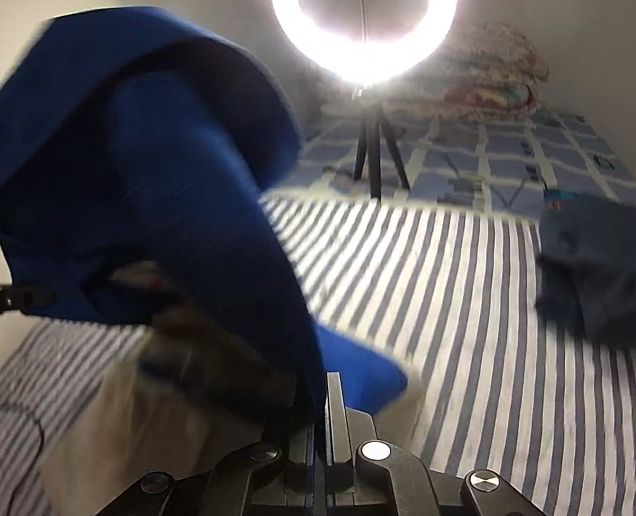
How far off is the folded quilt at pixel (490, 69) from whoever took this picture in centimeters? Answer in JSON.
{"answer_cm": 80.5}
Which lies at a shorter distance from the camera: the beige cloth at pixel (166, 426) or the tripod at pixel (363, 1)? Answer in JSON.
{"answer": "beige cloth"}
Depth check: which is nearer the camera, the surface at (117, 413) or the surface at (448, 182)? Answer in JSON.
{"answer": "surface at (117, 413)"}
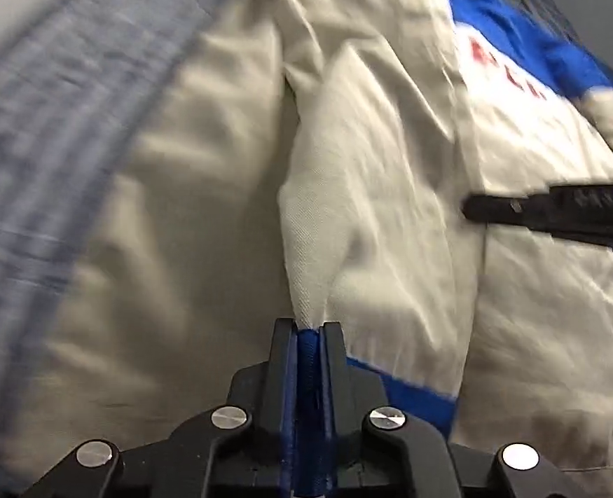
How far off is the surface at (353, 382) from whoever took this picture in centimeters? Answer in JSON.
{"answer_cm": 9.0}
Which lies at a shorter distance from the camera: the surface at (264, 370) or the blue-and-white checked cloth at pixel (8, 160)? Answer in JSON.
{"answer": "surface at (264, 370)"}
Depth check: which is nearer the camera, the surface at (83, 77) or the surface at (221, 297)? Answer in JSON.
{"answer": "surface at (221, 297)"}
